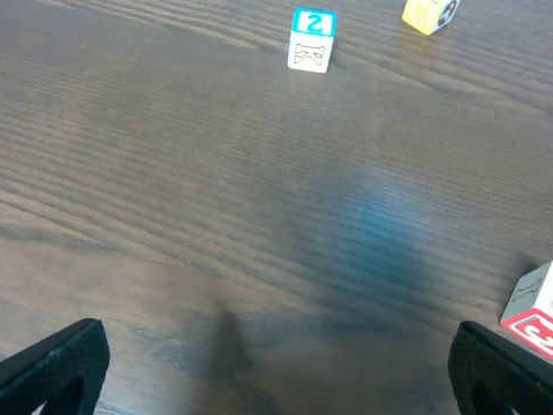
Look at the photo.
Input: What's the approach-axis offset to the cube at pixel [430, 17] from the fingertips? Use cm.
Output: Around 26.4 cm forward.
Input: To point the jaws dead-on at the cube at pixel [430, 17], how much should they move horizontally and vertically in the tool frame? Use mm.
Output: Go 123 mm to the right and 78 mm up.
